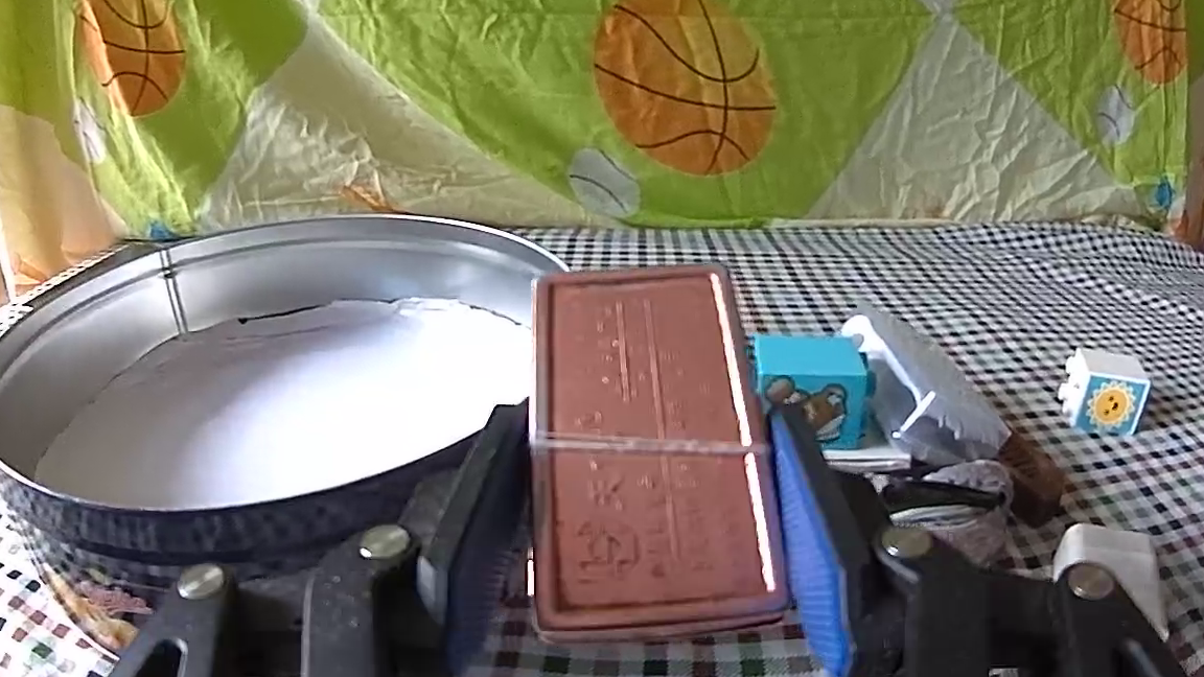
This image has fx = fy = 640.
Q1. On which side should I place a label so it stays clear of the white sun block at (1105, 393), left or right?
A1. Left

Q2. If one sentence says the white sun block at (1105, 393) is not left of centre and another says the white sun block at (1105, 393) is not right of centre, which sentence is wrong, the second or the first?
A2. The second

